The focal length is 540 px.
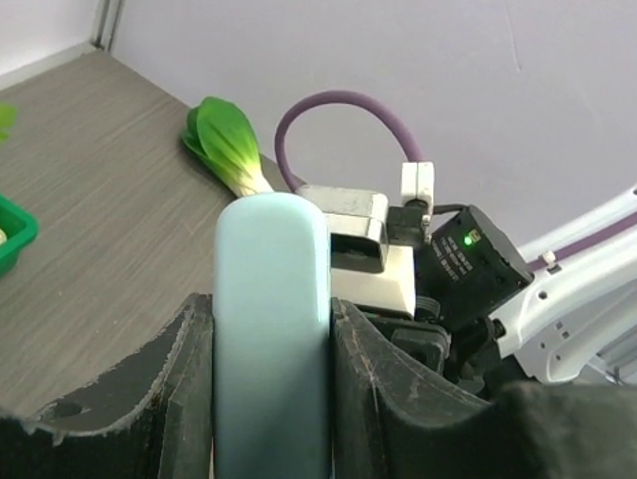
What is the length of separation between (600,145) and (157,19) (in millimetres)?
693

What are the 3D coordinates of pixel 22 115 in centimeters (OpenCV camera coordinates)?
(-38.9, -16.3, 67.9)

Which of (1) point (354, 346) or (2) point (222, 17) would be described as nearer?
(1) point (354, 346)

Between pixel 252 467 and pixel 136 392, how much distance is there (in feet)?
0.15

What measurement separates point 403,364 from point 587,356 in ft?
1.66

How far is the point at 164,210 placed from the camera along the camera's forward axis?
68.7cm

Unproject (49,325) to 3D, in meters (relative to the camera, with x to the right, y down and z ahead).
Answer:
(-0.264, 0.084, 0.509)

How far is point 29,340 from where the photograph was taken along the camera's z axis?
489 millimetres

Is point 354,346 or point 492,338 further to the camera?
point 492,338

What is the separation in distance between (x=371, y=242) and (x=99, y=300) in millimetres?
421

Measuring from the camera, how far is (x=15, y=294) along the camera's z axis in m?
0.51

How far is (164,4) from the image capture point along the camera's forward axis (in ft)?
2.75

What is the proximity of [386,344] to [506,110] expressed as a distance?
2.414 ft

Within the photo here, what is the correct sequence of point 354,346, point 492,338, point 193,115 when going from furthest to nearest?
point 193,115 > point 492,338 > point 354,346

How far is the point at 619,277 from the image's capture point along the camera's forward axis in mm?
376

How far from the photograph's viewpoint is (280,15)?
793 millimetres

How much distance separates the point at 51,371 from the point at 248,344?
440 millimetres

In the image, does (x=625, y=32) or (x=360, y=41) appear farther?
(x=360, y=41)

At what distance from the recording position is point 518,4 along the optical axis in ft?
2.28

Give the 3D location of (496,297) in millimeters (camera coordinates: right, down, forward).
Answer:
(98, 32, 303)

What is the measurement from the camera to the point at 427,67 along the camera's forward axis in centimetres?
77.1

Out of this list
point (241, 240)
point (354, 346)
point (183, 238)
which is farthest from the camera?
point (183, 238)

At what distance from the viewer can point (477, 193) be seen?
33.34 inches
